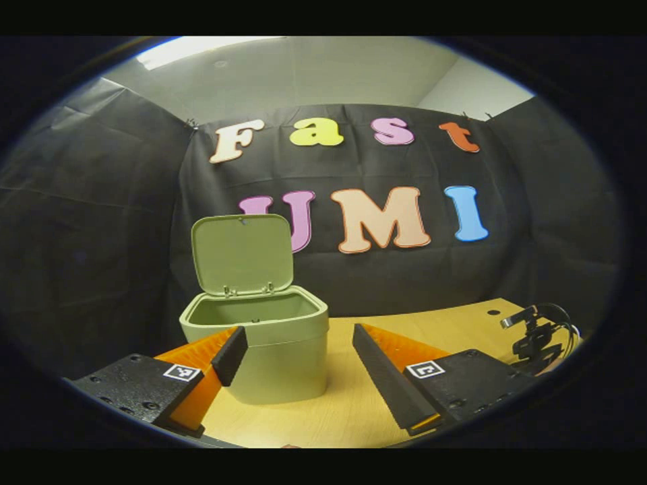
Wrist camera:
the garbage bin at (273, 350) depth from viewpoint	25 cm
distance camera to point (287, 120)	89 cm
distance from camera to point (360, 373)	44 cm
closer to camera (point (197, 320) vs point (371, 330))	point (371, 330)
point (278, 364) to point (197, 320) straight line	15 cm
